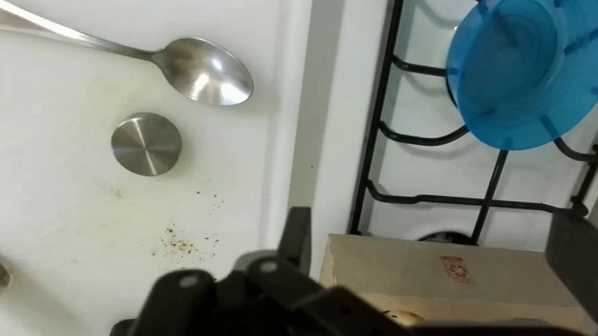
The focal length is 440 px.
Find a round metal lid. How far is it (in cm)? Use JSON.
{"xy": [146, 145], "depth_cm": 30.5}
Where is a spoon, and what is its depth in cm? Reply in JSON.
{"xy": [203, 71], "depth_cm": 28.4}
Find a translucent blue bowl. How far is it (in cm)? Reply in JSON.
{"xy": [534, 62], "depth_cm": 35.2}
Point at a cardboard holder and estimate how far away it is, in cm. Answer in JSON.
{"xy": [390, 267], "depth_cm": 36.6}
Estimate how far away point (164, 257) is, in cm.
36.6
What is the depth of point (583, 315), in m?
0.37
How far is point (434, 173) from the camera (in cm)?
43.7
